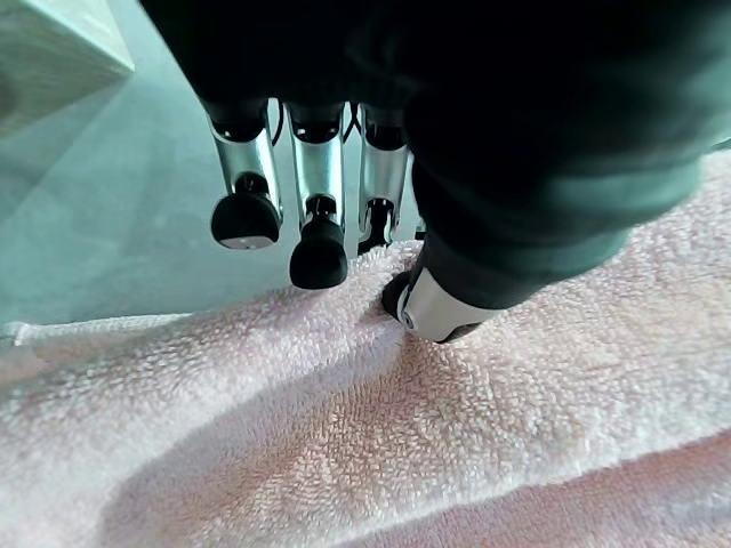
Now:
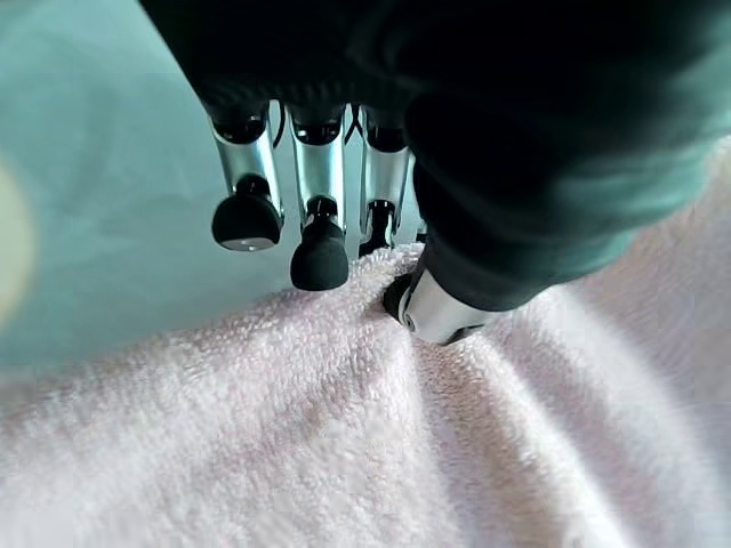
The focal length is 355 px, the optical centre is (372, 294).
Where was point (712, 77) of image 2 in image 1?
on the gripper
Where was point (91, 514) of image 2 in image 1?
out of view
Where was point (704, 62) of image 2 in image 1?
on the gripper
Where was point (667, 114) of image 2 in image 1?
on the gripper
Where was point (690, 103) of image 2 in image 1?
on the gripper
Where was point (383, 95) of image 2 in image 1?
on the gripper
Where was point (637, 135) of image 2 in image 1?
on the gripper
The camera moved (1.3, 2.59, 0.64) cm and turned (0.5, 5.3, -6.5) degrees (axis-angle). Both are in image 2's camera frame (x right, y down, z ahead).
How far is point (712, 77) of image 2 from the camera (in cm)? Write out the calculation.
Match in image 1: it moves with the camera, so can't triangulate
Estimated depth ≈ 4.1 cm
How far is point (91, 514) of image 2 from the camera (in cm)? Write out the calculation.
Match in image 1: out of view, so can't triangulate
Estimated depth ≈ 11.6 cm
